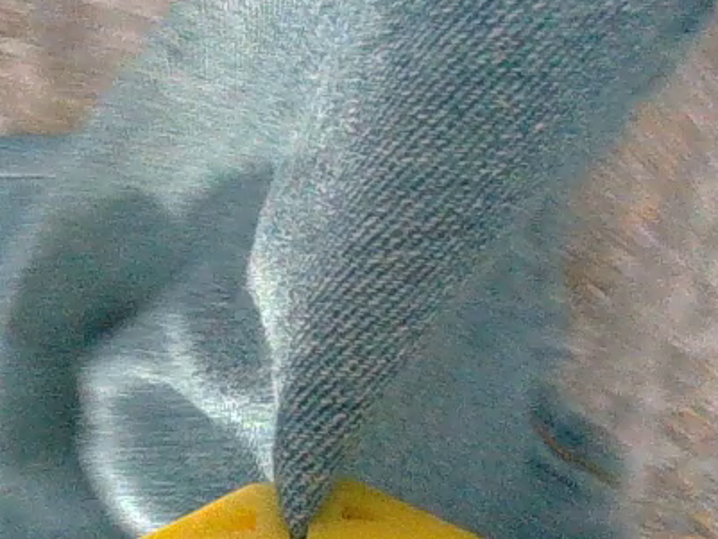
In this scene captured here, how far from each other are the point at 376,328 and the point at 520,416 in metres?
0.134

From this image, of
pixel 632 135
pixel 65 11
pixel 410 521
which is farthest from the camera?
pixel 65 11

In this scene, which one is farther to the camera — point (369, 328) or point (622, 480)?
point (622, 480)

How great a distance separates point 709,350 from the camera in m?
0.198

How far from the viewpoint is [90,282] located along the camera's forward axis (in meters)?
0.226

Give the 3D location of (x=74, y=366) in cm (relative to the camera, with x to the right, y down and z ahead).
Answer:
(-9.8, 3.4, 23.4)

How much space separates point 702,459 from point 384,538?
6.09 inches

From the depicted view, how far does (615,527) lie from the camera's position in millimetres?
206

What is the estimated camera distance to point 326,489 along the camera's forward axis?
0.086 metres

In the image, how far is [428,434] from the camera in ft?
0.691

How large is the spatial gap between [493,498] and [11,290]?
0.614 ft

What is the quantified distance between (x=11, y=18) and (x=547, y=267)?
216 mm

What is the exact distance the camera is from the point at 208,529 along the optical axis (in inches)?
3.01

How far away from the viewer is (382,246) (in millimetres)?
91

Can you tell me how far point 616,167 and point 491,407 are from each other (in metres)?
0.077

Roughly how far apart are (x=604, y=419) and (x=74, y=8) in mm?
227

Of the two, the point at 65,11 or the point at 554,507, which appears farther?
the point at 65,11

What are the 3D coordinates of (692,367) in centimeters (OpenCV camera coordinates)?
(9.0, 2.7, 19.9)

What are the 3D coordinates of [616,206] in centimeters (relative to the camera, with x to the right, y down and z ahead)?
(7.1, -1.8, 20.3)

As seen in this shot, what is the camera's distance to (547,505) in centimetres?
20.9

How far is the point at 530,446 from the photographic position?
21.0cm

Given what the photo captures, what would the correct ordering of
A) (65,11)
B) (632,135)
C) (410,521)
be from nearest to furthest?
(410,521), (632,135), (65,11)

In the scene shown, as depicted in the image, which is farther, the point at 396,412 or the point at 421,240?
the point at 396,412
